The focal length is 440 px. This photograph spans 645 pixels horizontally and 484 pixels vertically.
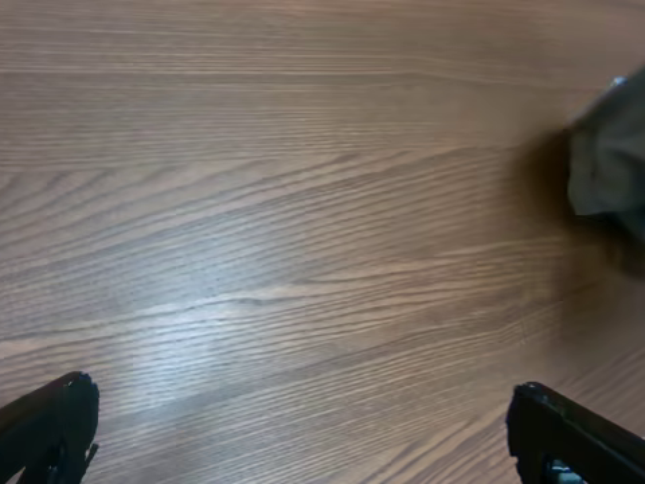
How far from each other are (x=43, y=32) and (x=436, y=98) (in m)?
0.412

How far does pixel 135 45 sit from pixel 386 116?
26.5cm

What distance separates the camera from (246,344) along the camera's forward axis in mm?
360

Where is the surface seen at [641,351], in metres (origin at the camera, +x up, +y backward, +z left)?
(-0.138, -0.559, -0.402)

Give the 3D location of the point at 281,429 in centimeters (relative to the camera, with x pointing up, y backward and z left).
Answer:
(-15.2, -35.2, 3.4)

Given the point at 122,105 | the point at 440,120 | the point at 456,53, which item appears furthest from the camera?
the point at 456,53

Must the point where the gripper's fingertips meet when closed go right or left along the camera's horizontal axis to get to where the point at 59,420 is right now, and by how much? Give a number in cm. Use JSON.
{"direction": "left", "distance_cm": 4.5}

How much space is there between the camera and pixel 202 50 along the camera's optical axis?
419mm

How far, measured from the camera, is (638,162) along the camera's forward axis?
0.456 meters

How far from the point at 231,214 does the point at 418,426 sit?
25.8cm

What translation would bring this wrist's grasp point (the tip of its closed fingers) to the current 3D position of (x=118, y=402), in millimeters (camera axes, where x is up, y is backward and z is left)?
(-83, -215, 144)

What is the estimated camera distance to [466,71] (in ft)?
1.873

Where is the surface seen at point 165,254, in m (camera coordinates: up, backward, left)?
(-0.010, -0.352, 0.128)

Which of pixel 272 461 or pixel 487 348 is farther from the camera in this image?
pixel 487 348

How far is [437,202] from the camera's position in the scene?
48.8 centimetres

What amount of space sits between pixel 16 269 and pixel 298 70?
320mm

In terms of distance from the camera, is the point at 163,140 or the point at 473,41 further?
the point at 473,41

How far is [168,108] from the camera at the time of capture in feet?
1.274

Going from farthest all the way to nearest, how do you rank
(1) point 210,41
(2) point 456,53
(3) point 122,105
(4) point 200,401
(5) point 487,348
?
(2) point 456,53
(5) point 487,348
(1) point 210,41
(3) point 122,105
(4) point 200,401

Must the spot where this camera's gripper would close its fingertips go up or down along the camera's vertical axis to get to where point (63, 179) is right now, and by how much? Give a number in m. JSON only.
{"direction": "up", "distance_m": 0.083}

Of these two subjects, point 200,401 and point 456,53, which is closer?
point 200,401

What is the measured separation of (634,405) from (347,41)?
21.51 inches

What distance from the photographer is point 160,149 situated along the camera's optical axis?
14.75 inches

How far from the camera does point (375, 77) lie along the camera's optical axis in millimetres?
502

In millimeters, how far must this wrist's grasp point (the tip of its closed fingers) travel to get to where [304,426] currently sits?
291

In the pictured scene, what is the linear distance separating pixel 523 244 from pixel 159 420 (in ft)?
1.426

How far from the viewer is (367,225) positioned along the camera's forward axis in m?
0.441
